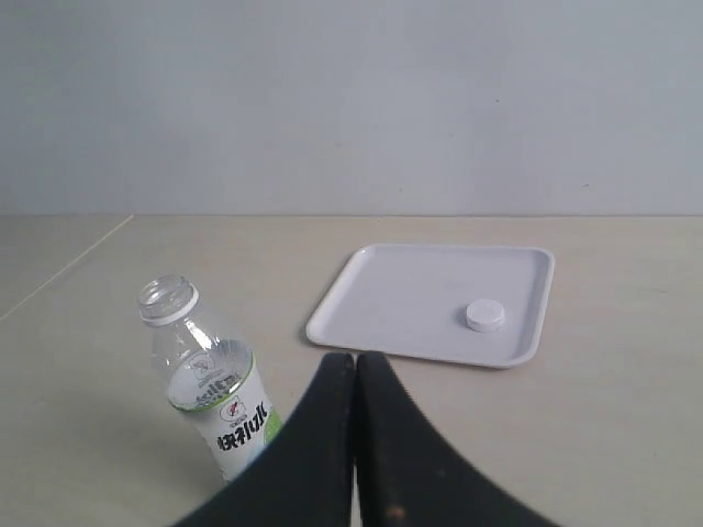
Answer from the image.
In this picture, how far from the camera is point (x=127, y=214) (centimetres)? 107.0 centimetres
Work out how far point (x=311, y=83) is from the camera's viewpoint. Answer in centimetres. 73.8 centimetres
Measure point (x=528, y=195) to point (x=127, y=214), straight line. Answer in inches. 29.9 inches
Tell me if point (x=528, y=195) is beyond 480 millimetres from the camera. yep
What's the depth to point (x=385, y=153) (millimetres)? 762 millimetres
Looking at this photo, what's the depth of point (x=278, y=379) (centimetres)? 58.7 centimetres
